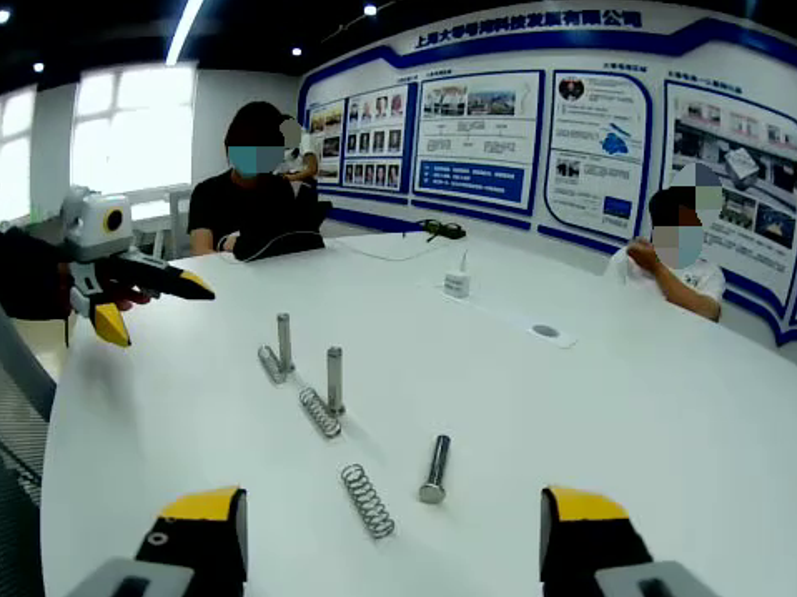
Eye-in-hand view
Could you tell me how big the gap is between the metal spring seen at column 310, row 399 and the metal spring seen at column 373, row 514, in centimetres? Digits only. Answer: 3.9
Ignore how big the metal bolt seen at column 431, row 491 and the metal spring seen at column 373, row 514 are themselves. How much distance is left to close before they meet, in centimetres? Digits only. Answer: 2.5
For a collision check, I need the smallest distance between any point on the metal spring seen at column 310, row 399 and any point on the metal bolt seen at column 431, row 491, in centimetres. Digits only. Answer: 7.2
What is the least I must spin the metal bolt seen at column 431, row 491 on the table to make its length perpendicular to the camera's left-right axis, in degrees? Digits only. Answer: 15
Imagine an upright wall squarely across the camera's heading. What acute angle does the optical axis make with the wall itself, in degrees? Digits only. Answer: 70
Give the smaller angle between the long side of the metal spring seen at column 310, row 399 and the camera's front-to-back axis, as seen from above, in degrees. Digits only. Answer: 38
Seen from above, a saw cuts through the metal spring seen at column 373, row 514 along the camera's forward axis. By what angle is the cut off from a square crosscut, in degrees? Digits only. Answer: 63
